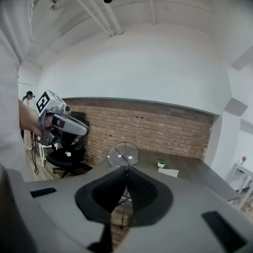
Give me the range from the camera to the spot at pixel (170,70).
82.0 cm or so.
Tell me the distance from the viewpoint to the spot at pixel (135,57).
Roughly 93.9 cm.
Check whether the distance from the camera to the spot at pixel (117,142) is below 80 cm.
No.
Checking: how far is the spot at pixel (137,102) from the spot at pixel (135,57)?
About 66.8 cm apart.
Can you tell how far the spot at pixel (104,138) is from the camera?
Looks like 129.9 cm.
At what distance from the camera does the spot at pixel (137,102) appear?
The camera is 110.8 cm from the spot at pixel (137,102).
